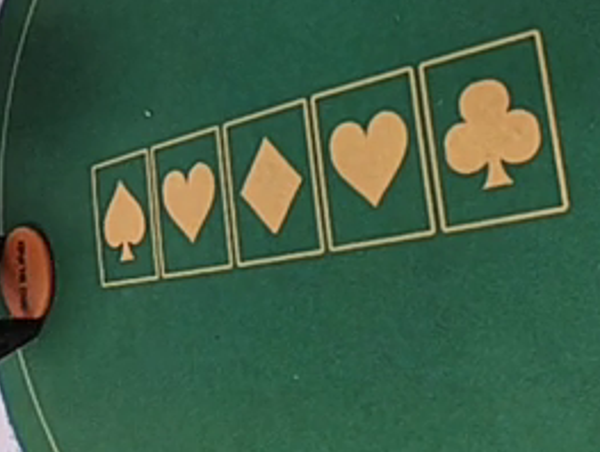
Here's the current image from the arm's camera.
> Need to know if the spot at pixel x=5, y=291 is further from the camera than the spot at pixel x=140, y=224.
Yes
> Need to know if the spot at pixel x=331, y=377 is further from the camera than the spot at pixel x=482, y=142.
Yes
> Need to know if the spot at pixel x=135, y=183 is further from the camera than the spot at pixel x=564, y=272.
Yes
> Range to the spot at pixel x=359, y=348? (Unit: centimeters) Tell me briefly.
Looks like 26.3cm.
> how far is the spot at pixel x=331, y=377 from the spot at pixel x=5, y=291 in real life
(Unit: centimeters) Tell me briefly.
About 22.0cm.
